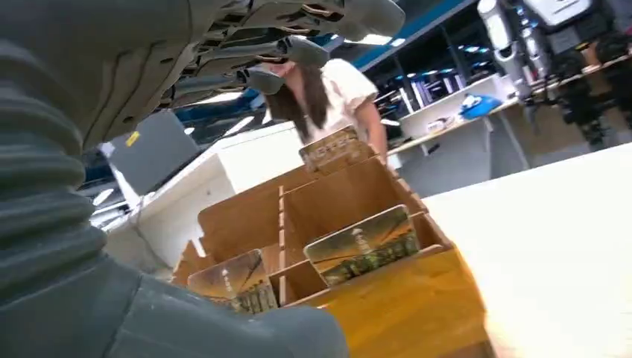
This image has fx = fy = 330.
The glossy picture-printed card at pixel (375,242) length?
0.05 m

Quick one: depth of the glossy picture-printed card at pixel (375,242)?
0.16 m

